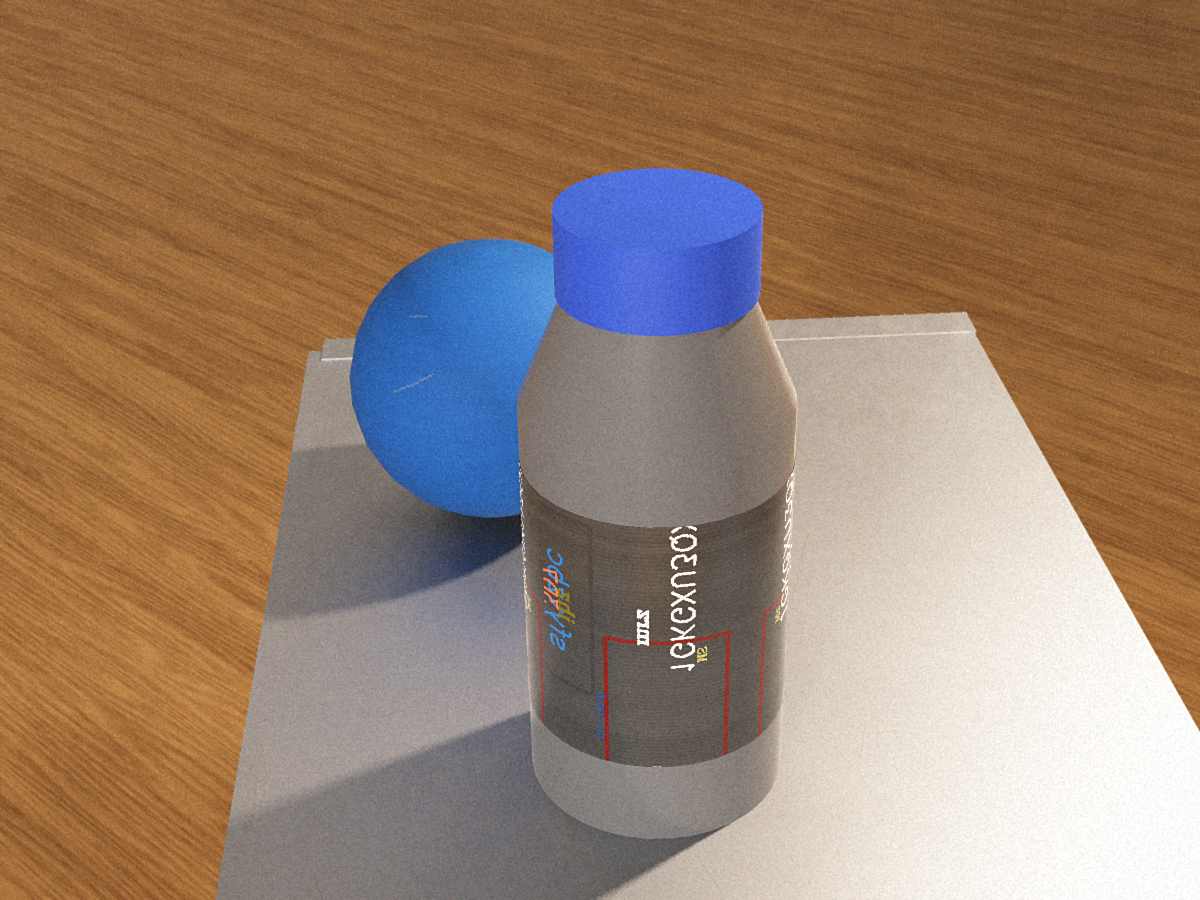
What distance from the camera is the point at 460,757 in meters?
0.30

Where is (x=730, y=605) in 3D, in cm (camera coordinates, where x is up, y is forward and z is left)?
(-2.3, 26.1, -2.0)

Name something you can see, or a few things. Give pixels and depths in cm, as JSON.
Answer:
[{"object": "bottle", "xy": [656, 509], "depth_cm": 25.0}]

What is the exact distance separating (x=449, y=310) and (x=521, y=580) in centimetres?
5.5

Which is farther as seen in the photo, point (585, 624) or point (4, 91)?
point (4, 91)

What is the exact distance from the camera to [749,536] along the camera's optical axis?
0.26 meters

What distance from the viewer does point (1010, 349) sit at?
5.165 feet

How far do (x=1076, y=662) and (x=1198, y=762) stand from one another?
3.1 cm

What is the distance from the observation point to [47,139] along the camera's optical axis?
6.828ft

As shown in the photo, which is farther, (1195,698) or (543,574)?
(1195,698)

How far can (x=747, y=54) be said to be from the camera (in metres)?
2.32

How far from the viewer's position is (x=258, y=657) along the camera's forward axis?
324 mm

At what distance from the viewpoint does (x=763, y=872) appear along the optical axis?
0.27 meters

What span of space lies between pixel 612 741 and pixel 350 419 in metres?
0.15

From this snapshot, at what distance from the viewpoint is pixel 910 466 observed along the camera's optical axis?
380 millimetres

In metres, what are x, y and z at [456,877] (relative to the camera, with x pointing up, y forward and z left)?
(-0.067, 0.274, 0.023)

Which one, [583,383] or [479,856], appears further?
[479,856]

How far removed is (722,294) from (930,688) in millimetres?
105
